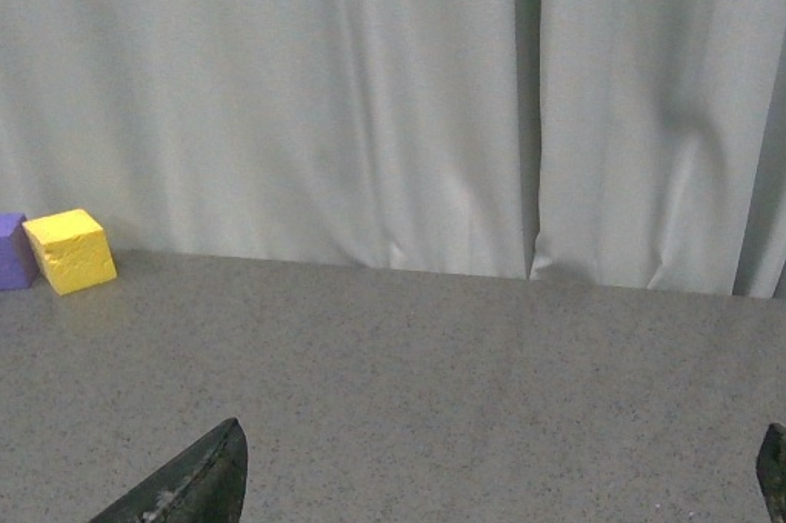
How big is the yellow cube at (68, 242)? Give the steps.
True size ≈ 8.3 cm
Edge pixels: (59, 212), (83, 290)
Size in pixels = √((83 − 59)² + (290 − 212)²) = 82 px
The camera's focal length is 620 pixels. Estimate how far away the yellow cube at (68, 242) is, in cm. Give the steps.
Depth = focal length × true size / size in pixels = 620 × 8.3 / 82 = 62.8 cm
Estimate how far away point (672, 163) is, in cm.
60.6
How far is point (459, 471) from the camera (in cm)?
44.9
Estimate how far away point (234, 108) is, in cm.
59.8
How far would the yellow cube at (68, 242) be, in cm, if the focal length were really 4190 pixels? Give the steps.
Depth = focal length × true size / size in pixels = 4190 × 8.3 / 82 = 424.1 cm
